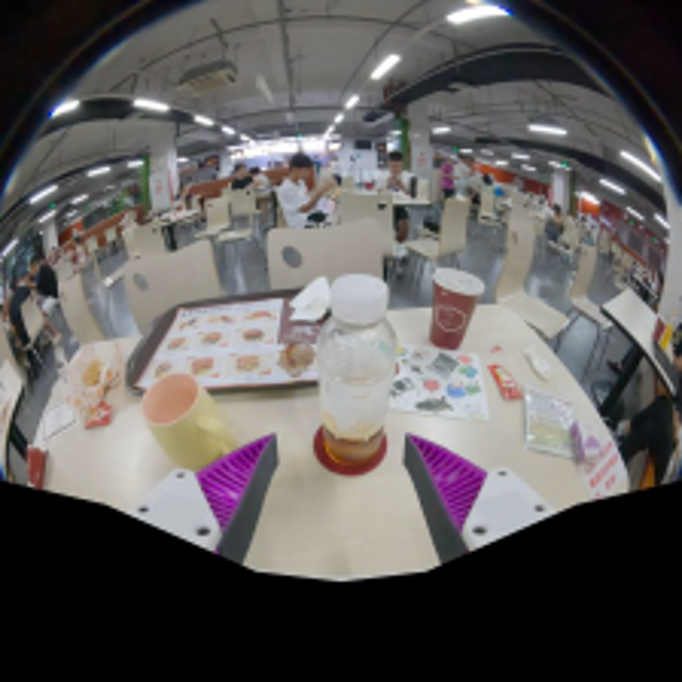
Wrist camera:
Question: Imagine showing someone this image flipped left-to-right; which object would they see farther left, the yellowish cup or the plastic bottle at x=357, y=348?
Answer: the plastic bottle

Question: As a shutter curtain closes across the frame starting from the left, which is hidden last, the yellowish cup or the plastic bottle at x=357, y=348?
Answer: the plastic bottle

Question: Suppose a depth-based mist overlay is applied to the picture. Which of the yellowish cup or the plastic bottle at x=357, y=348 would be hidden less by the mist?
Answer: the plastic bottle

